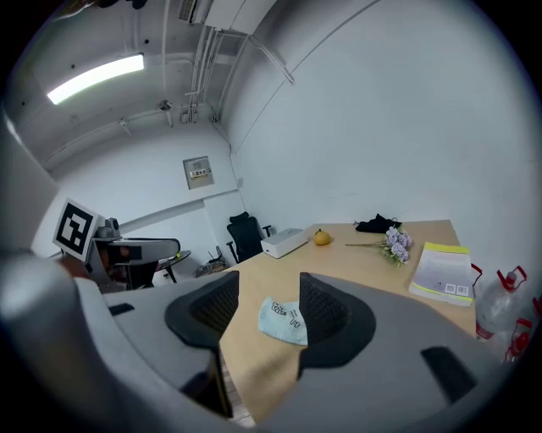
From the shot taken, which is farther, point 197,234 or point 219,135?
point 219,135

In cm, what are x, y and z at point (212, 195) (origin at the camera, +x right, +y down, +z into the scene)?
(-102.6, -27.7, 216.6)

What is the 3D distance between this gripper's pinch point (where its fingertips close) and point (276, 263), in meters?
0.614

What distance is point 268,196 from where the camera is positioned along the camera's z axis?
1.723 meters

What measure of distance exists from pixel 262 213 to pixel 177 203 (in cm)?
143.1

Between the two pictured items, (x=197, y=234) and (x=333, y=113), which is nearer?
(x=333, y=113)

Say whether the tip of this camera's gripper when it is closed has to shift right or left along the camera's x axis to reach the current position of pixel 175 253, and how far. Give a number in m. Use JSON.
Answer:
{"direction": "left", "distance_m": 0.146}

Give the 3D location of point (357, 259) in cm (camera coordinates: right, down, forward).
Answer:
(37.7, 20.6, 46.7)

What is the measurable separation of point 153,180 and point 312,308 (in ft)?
8.556

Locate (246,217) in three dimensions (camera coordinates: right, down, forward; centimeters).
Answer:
(-43.6, 12.0, 233.3)

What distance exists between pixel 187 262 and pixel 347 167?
254.2 centimetres

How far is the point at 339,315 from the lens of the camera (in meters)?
0.048

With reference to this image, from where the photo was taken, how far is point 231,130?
2.083m

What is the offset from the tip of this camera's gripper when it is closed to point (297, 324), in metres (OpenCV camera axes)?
(0.075, 0.223, 0.142)

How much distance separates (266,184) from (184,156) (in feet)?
5.394

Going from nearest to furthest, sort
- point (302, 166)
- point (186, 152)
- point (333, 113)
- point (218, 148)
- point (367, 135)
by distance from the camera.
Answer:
point (367, 135) < point (333, 113) < point (302, 166) < point (186, 152) < point (218, 148)

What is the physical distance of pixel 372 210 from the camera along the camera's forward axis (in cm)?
72.0

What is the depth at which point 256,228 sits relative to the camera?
220.7cm

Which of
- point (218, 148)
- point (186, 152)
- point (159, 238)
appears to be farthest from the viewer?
point (218, 148)

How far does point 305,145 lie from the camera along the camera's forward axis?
100.4 cm

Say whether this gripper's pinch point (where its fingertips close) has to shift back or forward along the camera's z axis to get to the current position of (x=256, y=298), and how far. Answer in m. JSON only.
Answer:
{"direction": "forward", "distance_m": 0.330}

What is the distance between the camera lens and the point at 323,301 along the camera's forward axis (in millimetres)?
61

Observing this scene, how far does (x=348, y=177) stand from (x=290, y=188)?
2.028ft

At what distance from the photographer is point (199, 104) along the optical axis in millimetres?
1696

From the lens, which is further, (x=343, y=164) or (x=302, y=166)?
(x=302, y=166)

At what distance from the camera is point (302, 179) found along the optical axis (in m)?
1.156

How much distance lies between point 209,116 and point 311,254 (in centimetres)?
298.0
